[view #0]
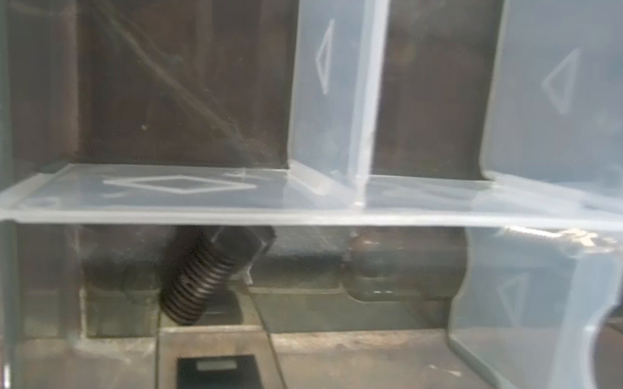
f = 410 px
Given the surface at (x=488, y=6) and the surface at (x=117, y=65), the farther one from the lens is the surface at (x=488, y=6).
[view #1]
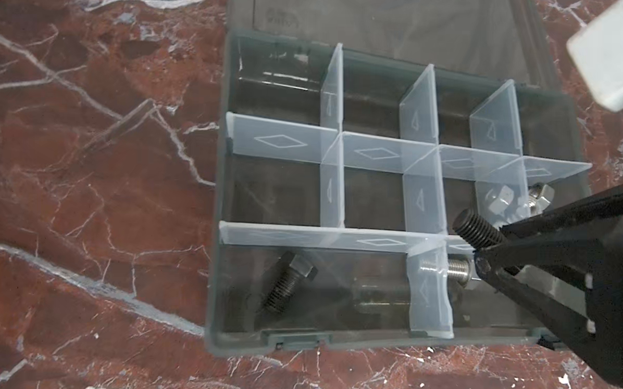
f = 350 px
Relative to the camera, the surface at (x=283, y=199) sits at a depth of 11 in.
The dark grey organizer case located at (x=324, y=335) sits 8 in from the camera.
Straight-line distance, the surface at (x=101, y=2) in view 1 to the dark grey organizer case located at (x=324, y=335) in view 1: 11 in.
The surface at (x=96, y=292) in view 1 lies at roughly 9 in from the camera.
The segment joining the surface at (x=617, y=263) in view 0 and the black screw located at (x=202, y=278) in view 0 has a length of 4 in.
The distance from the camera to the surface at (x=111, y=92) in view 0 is 5 in.
